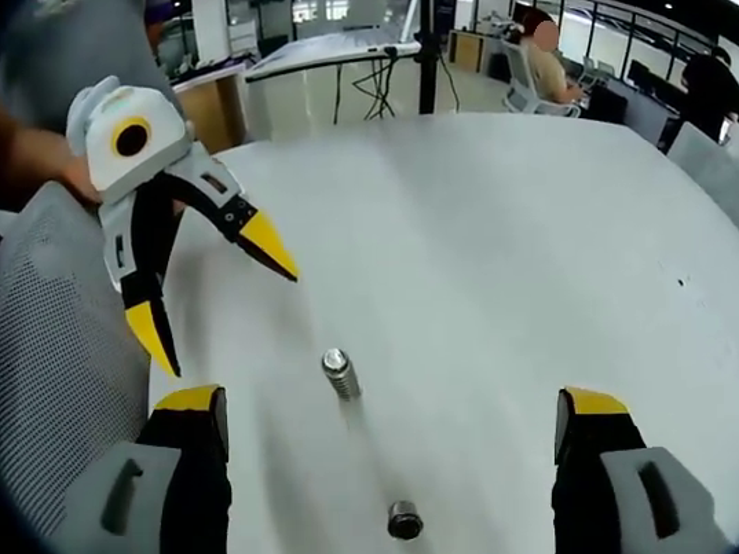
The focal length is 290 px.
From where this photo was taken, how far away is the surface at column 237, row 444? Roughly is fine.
approximately 16 cm
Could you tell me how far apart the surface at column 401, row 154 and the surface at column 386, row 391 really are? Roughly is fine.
approximately 32 cm
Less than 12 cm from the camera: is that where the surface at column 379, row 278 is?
no
